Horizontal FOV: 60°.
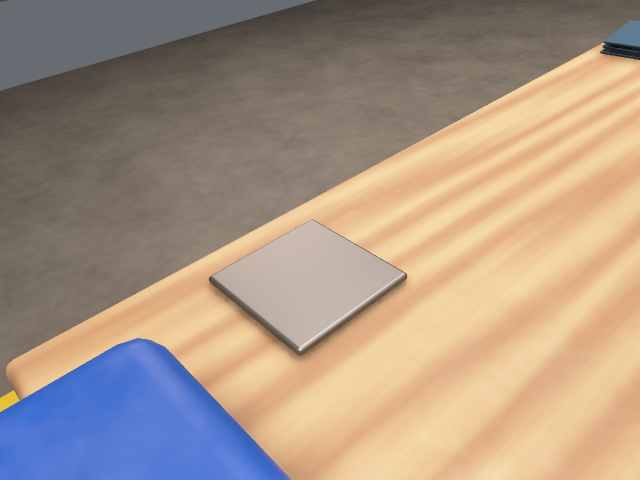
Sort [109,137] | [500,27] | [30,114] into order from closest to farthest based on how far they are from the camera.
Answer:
1. [109,137]
2. [30,114]
3. [500,27]

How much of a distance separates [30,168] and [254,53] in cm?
155.7

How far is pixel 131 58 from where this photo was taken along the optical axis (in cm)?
338.6

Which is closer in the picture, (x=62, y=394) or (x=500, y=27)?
(x=62, y=394)

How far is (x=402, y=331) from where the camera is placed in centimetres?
40.9

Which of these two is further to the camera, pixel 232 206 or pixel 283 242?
pixel 232 206

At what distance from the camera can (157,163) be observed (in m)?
2.25

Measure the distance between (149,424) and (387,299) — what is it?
225mm

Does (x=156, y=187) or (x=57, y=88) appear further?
(x=57, y=88)

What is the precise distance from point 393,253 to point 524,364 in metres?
0.15

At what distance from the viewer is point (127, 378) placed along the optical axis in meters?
0.28

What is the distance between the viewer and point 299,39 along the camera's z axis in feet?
11.47

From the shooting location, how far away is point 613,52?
0.84m

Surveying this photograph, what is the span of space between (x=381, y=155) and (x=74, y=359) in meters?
1.89

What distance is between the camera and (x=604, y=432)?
33.3 centimetres

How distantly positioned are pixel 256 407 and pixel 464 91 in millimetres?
2562

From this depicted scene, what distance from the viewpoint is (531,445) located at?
12.94 inches

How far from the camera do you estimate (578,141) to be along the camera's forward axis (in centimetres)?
62.9

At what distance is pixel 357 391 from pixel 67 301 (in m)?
1.45

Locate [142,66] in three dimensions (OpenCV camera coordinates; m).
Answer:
(-1.051, -1.027, 3.252)

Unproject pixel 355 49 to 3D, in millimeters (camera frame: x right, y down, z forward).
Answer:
(212, -1135, 3273)

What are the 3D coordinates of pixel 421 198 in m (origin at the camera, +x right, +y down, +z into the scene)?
(0.102, -0.042, 0.553)

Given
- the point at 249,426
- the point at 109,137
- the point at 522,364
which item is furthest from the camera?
the point at 109,137
